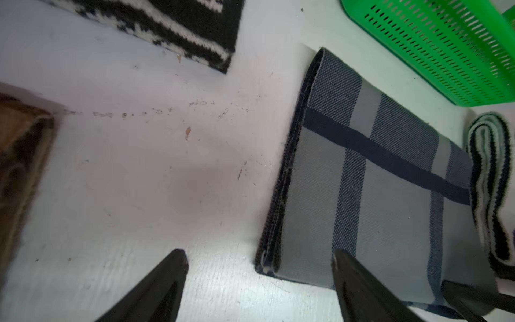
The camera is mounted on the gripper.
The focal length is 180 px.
The gap between the jaw tips and the cloth @ <371, 193> is about 0.157 m.
